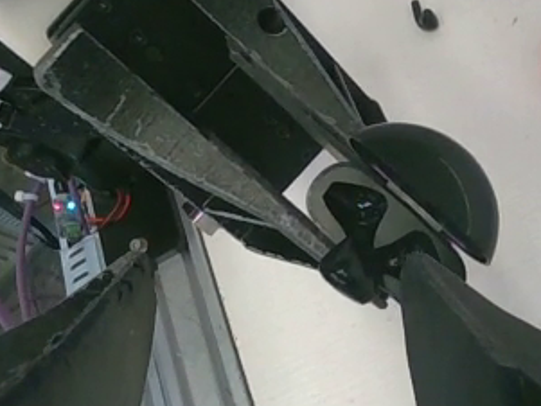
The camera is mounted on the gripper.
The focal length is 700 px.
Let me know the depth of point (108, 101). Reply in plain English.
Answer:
Close to 208 millimeters.
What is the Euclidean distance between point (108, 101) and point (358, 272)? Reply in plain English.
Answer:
I get 89 millimeters.
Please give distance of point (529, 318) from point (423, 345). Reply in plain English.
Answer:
I'd say 315 millimeters.
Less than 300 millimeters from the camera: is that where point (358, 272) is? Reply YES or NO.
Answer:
YES.
